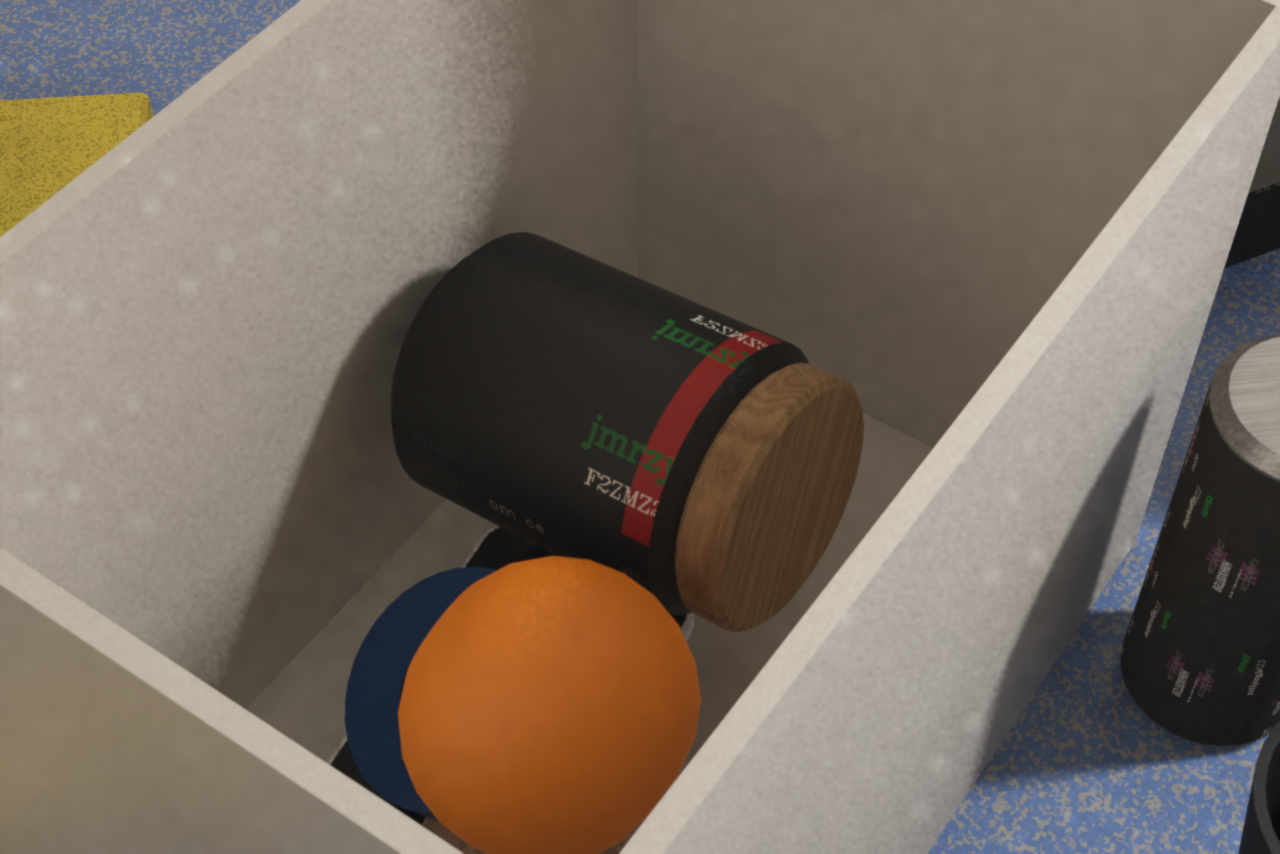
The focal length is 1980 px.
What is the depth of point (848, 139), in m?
0.593
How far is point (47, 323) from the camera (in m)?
0.443
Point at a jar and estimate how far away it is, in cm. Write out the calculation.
Location: (626, 428)
Endpoints: (414, 317), (834, 531)
Size in pixels = √((834 - 414)² + (531 - 317)²) = 471 px
Physical size ≈ 13.2 cm
Distance from the camera = focal length · physical size / size in pixels = 1980 · 13.2 / 471 = 55.5 cm
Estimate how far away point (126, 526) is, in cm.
50.5
